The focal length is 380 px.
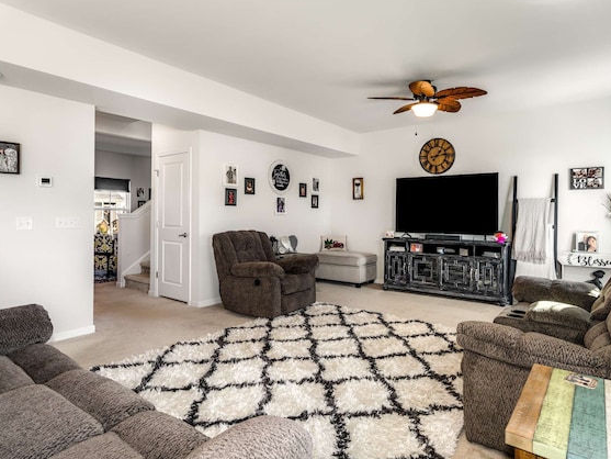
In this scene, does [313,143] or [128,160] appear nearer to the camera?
[313,143]

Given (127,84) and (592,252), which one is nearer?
(127,84)

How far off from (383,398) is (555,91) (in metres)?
3.98

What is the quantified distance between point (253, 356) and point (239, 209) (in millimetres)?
2625

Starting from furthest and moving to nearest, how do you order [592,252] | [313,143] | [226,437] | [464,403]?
[313,143]
[592,252]
[464,403]
[226,437]

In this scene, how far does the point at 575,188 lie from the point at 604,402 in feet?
14.0

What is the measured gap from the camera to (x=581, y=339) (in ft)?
6.82

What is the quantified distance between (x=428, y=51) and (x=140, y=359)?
3.50m

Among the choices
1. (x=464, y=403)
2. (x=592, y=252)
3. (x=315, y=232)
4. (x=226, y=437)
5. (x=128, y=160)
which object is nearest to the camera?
(x=226, y=437)

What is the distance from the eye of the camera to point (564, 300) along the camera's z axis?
2874 mm

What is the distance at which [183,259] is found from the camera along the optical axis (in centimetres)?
502

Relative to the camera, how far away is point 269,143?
5.57 m

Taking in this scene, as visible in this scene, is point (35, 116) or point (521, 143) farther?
point (521, 143)

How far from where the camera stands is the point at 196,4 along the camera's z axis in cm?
260

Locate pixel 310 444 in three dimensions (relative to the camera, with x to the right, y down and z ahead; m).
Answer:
(0.02, 0.58, 1.04)

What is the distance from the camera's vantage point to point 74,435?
3.93 feet

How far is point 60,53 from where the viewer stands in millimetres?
2961

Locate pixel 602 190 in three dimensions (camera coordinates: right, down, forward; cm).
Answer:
(360, -47, 440)

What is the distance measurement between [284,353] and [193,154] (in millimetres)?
2894

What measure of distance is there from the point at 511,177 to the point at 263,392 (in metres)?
4.40

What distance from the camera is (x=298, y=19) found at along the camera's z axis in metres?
2.74

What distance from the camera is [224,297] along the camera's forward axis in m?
4.56

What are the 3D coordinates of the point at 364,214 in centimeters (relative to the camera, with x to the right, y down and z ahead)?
(105, -26, 661)
